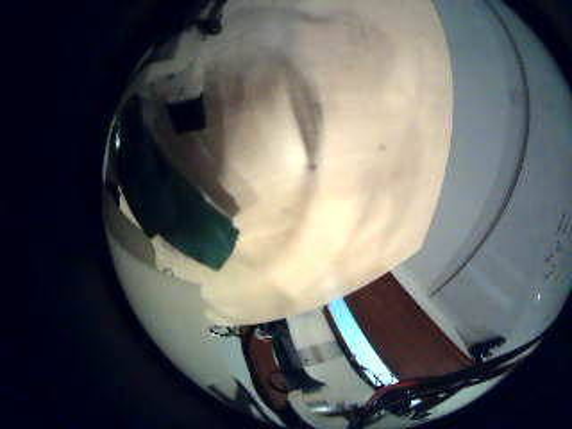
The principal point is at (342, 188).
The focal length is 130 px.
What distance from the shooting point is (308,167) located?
0.101m

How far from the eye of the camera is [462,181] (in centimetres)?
51.4

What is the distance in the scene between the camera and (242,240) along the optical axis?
0.099 meters

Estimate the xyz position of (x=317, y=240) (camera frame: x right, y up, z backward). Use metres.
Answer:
(-0.028, -0.055, -0.137)

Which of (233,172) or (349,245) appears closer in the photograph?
(233,172)

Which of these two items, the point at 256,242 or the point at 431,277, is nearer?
the point at 256,242

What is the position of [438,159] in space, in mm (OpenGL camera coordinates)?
(150, 45, -180)

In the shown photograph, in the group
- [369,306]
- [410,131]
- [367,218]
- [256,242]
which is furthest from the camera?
[369,306]

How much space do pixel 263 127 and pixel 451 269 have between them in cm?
114.4

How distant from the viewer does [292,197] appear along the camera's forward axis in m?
0.105

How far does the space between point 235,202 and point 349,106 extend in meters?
0.116

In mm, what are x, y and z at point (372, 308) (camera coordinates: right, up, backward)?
(279, -1134, -983)

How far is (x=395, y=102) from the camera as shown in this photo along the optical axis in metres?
0.109

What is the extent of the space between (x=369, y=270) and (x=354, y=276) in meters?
0.032

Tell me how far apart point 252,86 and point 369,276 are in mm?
322

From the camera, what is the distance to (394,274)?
118.5cm

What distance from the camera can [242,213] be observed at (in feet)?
0.298

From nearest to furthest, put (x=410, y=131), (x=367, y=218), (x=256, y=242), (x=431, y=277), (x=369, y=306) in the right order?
(x=256, y=242), (x=410, y=131), (x=367, y=218), (x=431, y=277), (x=369, y=306)

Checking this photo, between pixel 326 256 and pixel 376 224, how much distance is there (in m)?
0.076

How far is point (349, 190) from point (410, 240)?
8.31 inches

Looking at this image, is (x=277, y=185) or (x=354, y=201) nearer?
(x=277, y=185)

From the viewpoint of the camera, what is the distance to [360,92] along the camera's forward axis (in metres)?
0.092

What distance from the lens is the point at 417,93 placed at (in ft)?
0.374
